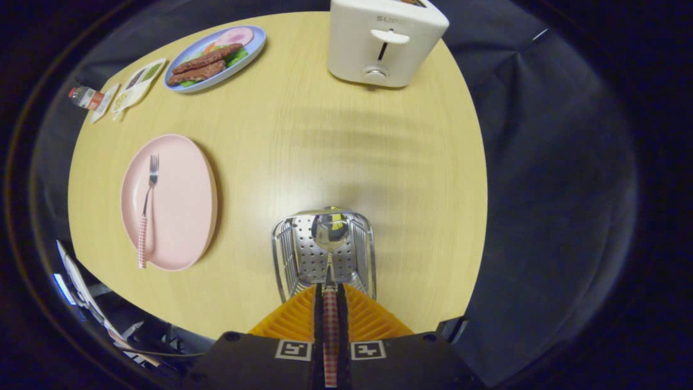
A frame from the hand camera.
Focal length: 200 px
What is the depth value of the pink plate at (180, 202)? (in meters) About 0.221 m.
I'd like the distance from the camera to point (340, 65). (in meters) It's 0.215 m away.
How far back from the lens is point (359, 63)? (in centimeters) Around 20.0 cm.
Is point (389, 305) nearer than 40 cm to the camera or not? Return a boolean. True
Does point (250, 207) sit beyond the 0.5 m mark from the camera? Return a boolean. False
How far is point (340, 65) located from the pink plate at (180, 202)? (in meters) About 0.311 m apart.
